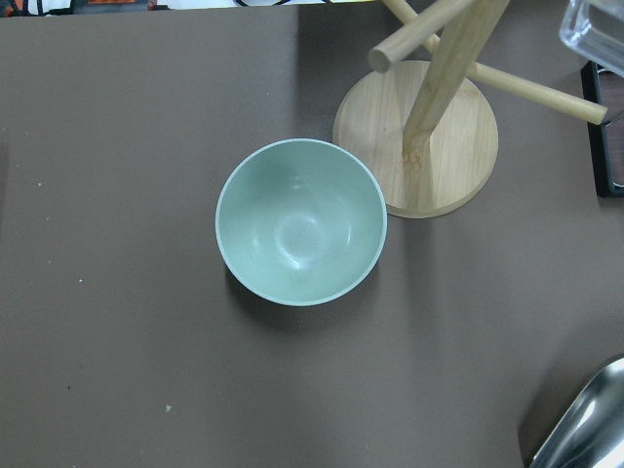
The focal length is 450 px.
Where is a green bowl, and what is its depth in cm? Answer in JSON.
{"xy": [302, 219], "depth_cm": 40.1}
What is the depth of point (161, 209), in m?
0.416
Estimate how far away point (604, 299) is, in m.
0.390
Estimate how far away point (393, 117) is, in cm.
41.6
